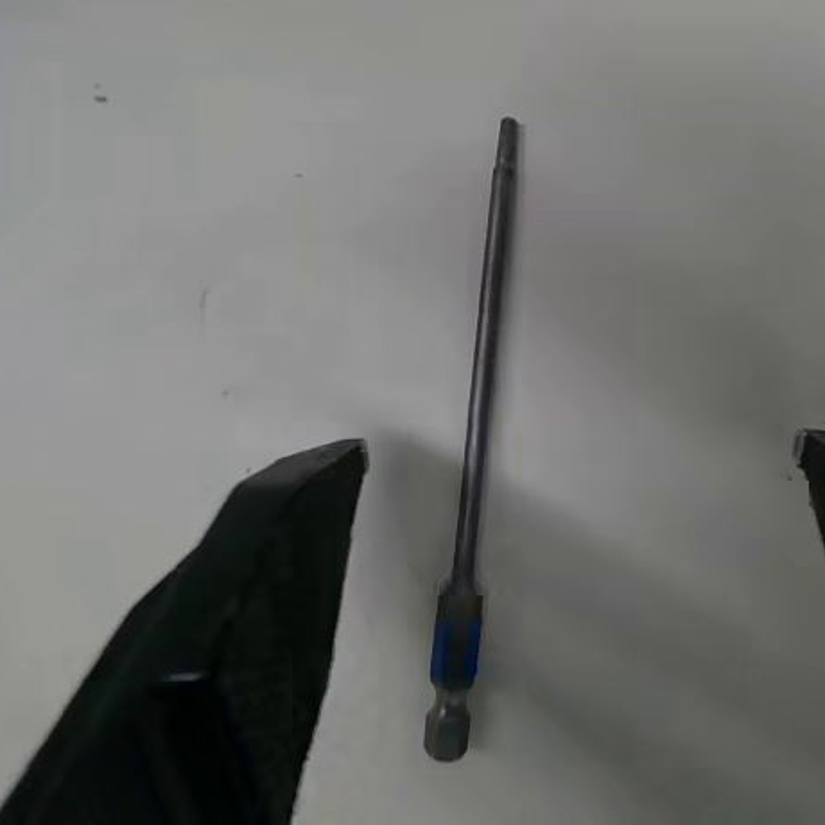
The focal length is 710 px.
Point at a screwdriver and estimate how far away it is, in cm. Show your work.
Location: (460, 599)
Endpoints: (444, 761), (511, 119)
Span in pixels = √((511 - 444)² + (761 - 119)²) = 645 px
True span ≈ 10.0 cm
Depth = focal length × true span / span in pixels = 710 × 10.0 / 645 = 11.0 cm
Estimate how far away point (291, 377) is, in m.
0.115
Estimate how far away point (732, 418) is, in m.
0.110
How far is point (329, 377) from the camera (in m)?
0.114
